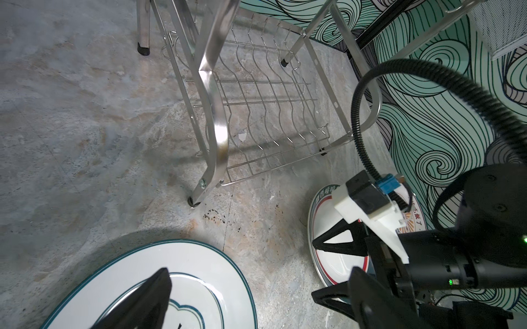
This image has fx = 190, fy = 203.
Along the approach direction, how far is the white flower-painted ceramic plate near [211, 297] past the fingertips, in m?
It's 0.077m.
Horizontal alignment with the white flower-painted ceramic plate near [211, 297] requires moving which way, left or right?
Left, as far as I can tell.
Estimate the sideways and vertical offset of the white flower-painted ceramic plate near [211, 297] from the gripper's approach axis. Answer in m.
You'd move 0.058m left and 0.147m down.
